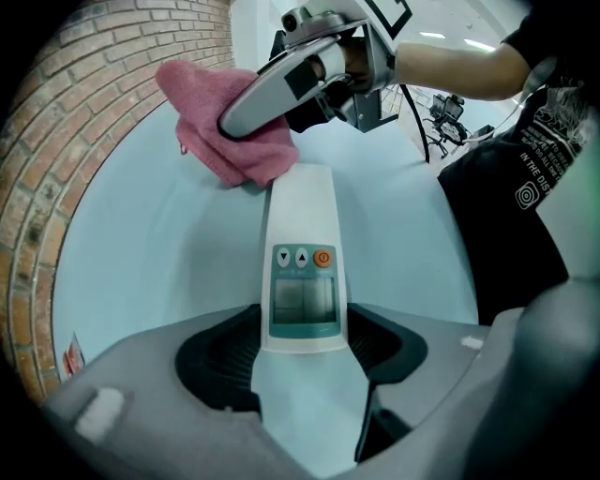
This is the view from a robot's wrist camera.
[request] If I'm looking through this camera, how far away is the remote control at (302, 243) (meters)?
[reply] The depth at the remote control at (302, 243) is 0.106 m.
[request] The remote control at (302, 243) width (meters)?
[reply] Edge to edge, the remote control at (302, 243) spans 0.058 m.
